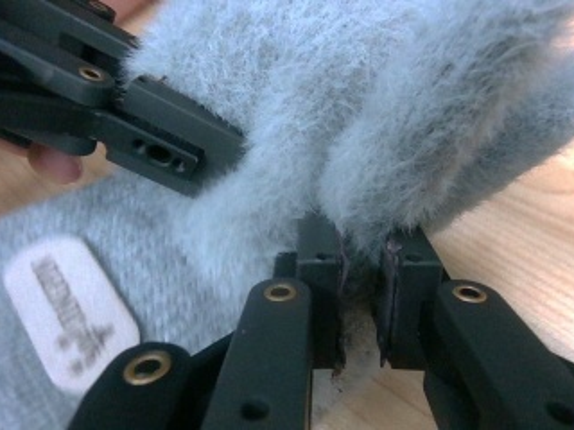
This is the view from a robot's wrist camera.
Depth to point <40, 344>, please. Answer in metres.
0.137 metres
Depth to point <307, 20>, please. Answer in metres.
0.088 metres
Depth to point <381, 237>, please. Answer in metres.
0.086 metres
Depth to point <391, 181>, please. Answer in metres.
0.081 metres
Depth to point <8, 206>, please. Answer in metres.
0.188 metres
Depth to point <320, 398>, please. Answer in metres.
0.101 metres
